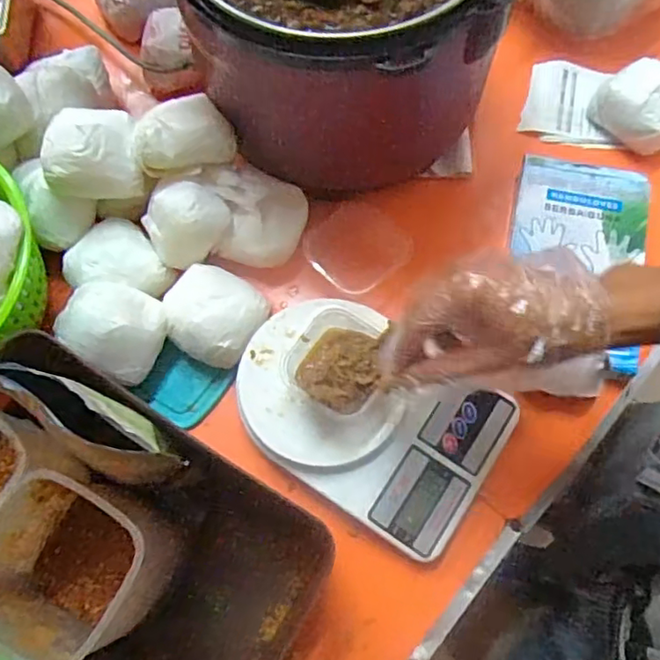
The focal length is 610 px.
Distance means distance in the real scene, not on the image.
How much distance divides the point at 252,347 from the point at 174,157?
175 mm

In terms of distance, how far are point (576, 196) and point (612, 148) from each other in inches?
3.41

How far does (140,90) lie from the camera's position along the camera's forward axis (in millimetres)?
673

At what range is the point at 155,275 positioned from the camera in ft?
1.792

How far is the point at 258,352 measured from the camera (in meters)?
0.509

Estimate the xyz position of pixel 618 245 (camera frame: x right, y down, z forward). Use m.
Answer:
(0.255, -0.075, 0.541)

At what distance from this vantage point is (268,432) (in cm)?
48.7

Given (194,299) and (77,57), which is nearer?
(194,299)

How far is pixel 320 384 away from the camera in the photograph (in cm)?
46.5

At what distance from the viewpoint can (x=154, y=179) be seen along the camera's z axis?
53.9 centimetres

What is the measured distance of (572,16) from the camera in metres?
0.609

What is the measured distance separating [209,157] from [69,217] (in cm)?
13.8

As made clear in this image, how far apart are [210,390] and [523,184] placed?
0.341 m

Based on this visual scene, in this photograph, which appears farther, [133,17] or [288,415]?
[133,17]

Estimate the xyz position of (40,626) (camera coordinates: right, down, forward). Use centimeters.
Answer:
(-18.0, 18.4, 38.0)

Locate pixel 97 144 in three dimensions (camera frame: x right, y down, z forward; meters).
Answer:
(-0.194, -0.155, 0.511)

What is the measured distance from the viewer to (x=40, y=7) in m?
0.708

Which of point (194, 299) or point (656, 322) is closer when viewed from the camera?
point (656, 322)

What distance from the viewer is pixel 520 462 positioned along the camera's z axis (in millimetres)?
504

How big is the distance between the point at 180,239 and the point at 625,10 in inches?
19.04

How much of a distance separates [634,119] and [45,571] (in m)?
0.617

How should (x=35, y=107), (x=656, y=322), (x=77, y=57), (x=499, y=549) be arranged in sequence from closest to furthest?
(x=656, y=322)
(x=499, y=549)
(x=35, y=107)
(x=77, y=57)

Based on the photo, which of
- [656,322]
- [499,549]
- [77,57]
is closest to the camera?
[656,322]
